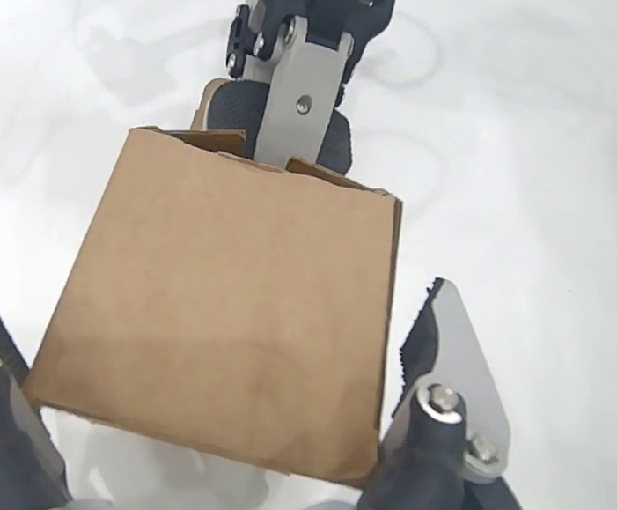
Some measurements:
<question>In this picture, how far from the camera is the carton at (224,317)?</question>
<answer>It's 4.1 in away.</answer>
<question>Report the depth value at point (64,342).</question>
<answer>Somewhere near 3.5 in.</answer>
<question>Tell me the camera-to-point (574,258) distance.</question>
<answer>9.9 in or so.</answer>
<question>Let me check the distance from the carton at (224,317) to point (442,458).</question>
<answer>Straight line: 2.2 in.</answer>
